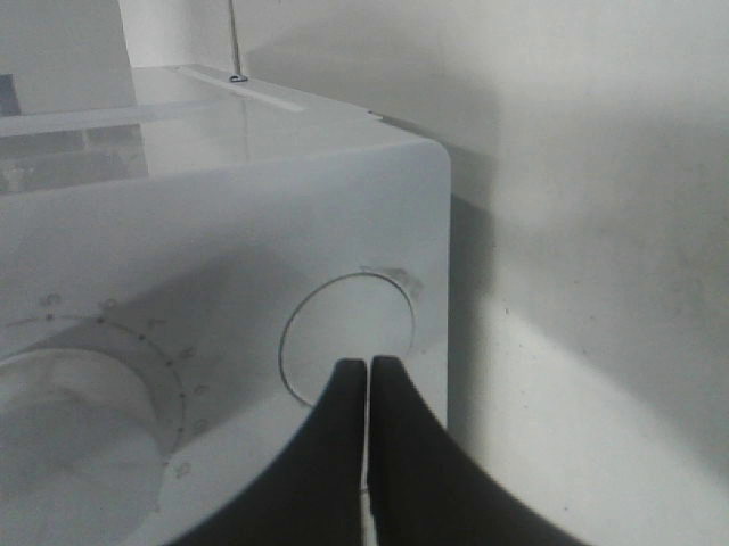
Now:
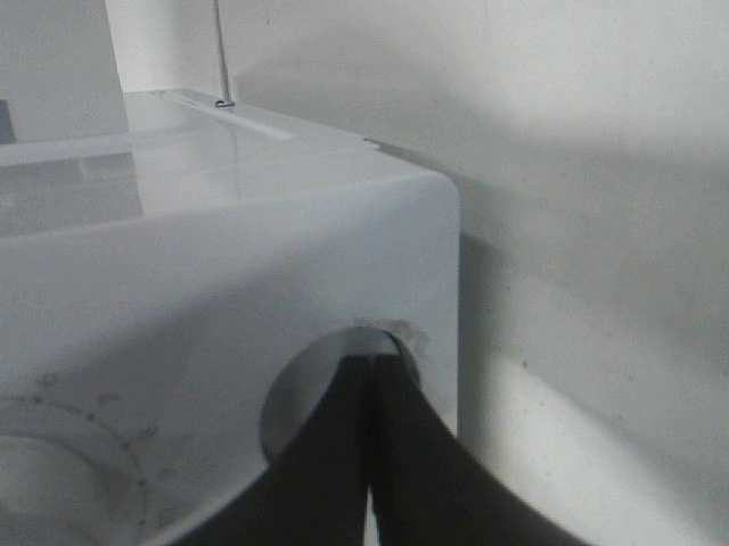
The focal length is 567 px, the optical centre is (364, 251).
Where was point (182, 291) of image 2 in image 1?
[216, 236]
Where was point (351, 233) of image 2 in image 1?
[356, 191]
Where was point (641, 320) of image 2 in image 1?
[602, 266]
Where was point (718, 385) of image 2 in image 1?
[660, 316]
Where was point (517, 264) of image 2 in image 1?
[502, 223]
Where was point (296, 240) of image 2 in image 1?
[310, 195]
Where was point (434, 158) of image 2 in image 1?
[432, 130]
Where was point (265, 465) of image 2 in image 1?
[283, 389]
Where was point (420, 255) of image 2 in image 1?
[416, 212]
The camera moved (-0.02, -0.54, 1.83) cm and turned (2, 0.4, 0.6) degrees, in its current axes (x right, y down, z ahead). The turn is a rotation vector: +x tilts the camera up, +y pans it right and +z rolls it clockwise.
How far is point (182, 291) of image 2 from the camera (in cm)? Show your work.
In image 1: (216, 236)
Lens distortion: small
Without the rotation = (216, 236) rotated by (-2, -0.4, -0.6) degrees = (212, 257)
Parallax in y = 257 - 291 = -34 px
Pixels from centre = 257 - 251 = 6 px
Depth = (focal length * move down - pixels from centre * move ahead) / parallax = (567 * (-0.54) - 6 * 1.83) / (-34) = (-306.18 - 10.98) / (-34) = -317.16 / (-34) = 9.3 cm
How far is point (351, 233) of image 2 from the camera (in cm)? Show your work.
In image 1: (356, 191)
Lens distortion: small
Without the rotation = (356, 191) rotated by (-2, -0.4, -0.6) degrees = (352, 211)
Parallax in y = 211 - 233 = -22 px
Pixels from centre = 211 - 251 = -40 px
Depth = (focal length * move down - pixels from centre * move ahead) / parallax = (567 * (-0.54) - (-40) * 1.83) / (-22) = (-306.18 - (-73.2)) / (-22) = -232.98 / (-22) = 10.6 cm
